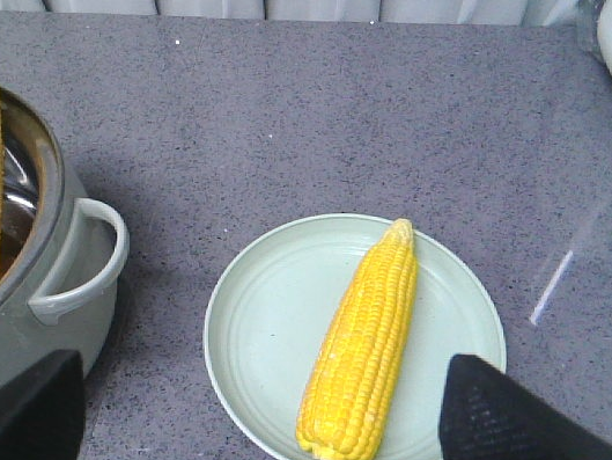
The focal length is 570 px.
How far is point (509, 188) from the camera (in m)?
0.488
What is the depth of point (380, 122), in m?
0.542
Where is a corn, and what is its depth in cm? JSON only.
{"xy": [341, 420], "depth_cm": 32.4}
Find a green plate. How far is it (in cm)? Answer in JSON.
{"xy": [274, 298], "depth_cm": 41.6}
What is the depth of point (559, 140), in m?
0.522
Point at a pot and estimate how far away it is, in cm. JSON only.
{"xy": [51, 302], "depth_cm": 28.7}
